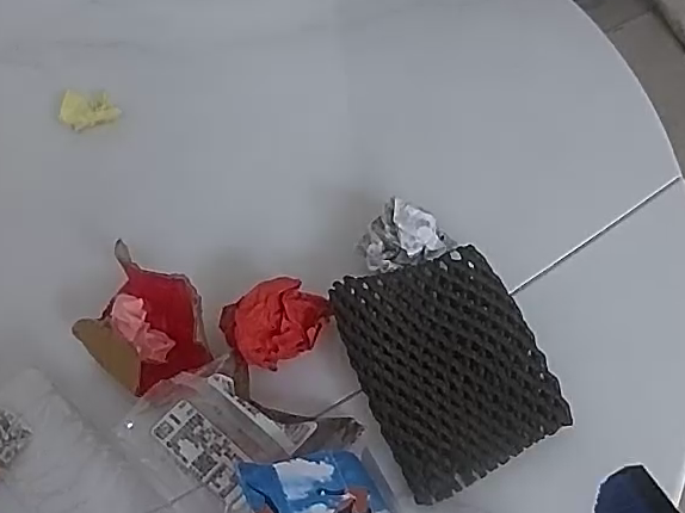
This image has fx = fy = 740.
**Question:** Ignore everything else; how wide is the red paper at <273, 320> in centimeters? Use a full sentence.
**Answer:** The breadth of the red paper at <273, 320> is about 5.6 cm.

